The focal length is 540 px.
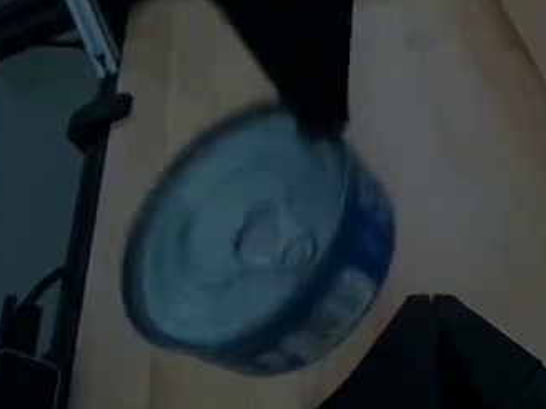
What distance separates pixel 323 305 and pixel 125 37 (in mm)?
500

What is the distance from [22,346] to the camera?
1.134ft

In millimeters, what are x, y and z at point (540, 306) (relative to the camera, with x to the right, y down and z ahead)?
(131, 51, 245)

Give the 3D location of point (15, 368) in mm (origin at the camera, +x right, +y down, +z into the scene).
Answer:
(-139, 91, 328)

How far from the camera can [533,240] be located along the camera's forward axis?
0.265m

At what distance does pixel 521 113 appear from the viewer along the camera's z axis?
1.020 feet

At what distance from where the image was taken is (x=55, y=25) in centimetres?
62.7

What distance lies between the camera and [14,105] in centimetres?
59.2

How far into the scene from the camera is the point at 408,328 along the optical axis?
8.2 centimetres

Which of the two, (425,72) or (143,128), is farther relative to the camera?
(143,128)

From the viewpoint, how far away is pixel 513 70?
1.089ft

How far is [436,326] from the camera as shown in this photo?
0.082 meters

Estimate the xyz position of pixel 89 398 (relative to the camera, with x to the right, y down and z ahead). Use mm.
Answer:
(-107, 116, 344)

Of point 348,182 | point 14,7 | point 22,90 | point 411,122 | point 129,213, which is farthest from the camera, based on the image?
point 14,7

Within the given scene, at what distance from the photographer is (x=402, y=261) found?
11.62 inches

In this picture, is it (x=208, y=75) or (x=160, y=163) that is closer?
(x=160, y=163)

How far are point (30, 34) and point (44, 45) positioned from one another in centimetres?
1.6

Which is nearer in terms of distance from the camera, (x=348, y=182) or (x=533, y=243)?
(x=348, y=182)

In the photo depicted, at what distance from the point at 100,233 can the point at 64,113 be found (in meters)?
0.169

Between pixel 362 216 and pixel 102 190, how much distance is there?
34.2cm

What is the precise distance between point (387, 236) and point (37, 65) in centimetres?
56.0

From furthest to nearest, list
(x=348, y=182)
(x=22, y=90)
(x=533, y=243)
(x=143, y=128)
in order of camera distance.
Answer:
(x=22, y=90) > (x=143, y=128) > (x=533, y=243) > (x=348, y=182)

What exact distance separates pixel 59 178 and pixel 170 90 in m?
0.116
